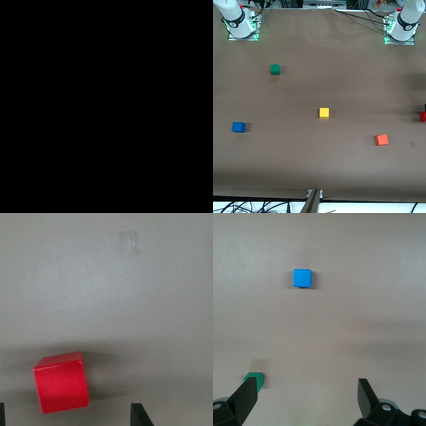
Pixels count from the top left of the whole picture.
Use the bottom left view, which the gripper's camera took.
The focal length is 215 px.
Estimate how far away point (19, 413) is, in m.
0.261
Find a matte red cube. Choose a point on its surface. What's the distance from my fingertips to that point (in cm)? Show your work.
Where the fingertips would meet: at (68, 408), depth ≈ 16.4 cm
Matte red cube: at (60, 382), depth ≈ 21.0 cm
Ahead = object depth - fingertip depth = 21.0 - 16.4 = 4.6 cm
Right of the fingertips ≈ -1.0 cm
Down from the fingertips ≈ -0.9 cm
Total distance = √(ahead² + right² + down²) = √(4.6² + (-1.0)² + (-0.9)²) = 4.8 cm
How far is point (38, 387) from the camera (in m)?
0.209
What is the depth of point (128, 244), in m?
0.250
